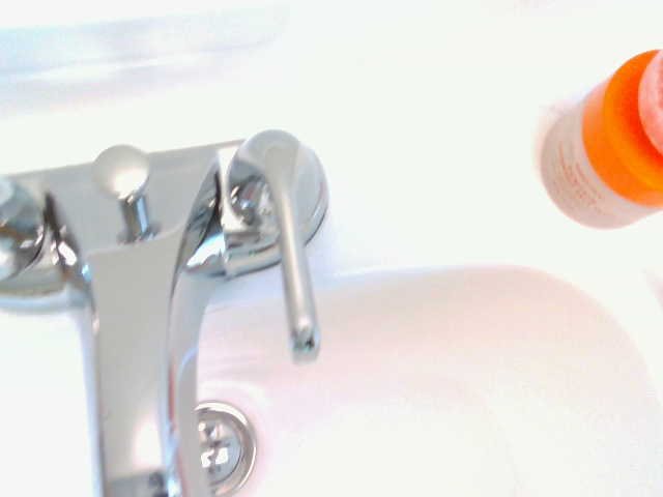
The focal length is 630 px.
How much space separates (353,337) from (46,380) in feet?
0.394

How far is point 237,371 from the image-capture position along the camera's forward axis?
250mm

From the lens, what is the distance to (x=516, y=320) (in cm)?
26.7

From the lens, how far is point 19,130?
0.260m

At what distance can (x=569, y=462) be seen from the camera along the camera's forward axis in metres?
0.259

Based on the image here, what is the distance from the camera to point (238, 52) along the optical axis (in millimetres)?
269

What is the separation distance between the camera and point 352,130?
27.6cm

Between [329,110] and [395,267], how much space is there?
0.075 meters

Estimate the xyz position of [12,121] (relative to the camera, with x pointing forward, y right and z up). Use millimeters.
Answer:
(260, -131, 50)

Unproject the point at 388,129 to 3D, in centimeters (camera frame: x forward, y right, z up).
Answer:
(27.8, 2.5, 5.0)

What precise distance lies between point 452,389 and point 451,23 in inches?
6.31

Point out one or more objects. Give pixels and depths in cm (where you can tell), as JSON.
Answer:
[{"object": "orange bottle", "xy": [606, 155], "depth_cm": 23.5}, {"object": "spout", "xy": [136, 312]}]

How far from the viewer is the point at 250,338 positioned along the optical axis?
0.253 m

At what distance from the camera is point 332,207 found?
10.56 inches
